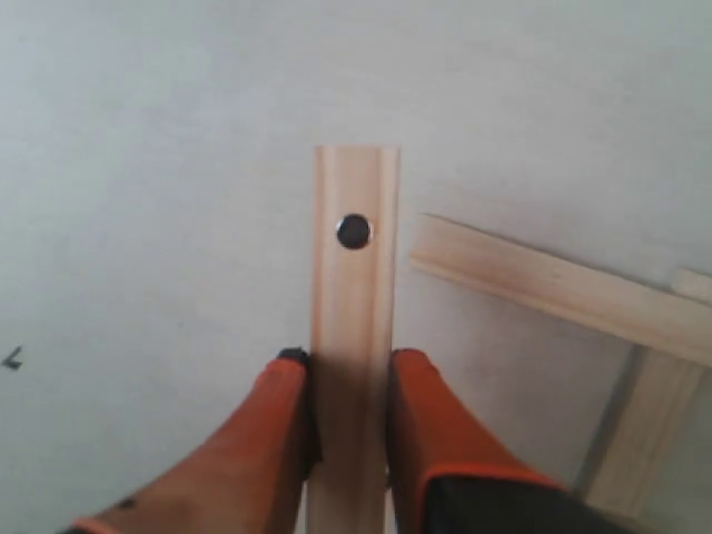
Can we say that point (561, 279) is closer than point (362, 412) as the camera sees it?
No

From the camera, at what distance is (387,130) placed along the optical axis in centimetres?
17.4

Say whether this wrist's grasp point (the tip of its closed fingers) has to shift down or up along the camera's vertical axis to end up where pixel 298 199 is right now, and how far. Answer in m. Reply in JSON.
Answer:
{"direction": "up", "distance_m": 0.046}

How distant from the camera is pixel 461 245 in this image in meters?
0.168

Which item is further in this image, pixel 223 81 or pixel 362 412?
pixel 223 81

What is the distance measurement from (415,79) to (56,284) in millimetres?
132

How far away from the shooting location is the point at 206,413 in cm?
18.3

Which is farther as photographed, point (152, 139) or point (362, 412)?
point (152, 139)

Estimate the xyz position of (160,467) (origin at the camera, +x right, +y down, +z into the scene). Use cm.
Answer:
(-6.5, 7.5, 18.5)

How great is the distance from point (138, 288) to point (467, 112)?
0.120 metres

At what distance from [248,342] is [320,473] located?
4.47 inches

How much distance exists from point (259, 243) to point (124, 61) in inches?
2.75

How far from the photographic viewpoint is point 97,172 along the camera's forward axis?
0.574 ft

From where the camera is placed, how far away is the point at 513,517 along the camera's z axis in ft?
0.175

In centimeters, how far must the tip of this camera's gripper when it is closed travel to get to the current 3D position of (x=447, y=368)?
6.8

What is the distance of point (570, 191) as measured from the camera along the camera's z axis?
0.175 meters

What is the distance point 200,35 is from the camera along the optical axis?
171mm

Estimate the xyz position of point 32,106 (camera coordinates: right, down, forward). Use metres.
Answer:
(-0.100, -0.043, 0.173)

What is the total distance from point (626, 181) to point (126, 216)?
16.0 centimetres

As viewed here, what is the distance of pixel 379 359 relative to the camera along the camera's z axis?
0.100 m

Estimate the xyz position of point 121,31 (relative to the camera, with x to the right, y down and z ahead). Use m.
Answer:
(-0.072, -0.066, 0.171)

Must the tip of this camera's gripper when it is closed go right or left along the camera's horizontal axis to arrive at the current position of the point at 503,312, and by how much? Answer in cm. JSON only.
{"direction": "right", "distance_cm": 4.9}

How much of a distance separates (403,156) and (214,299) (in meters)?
0.077

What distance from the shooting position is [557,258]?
0.170 metres

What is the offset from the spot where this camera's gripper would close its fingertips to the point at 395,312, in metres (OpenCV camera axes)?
(0.014, -0.010, 0.058)
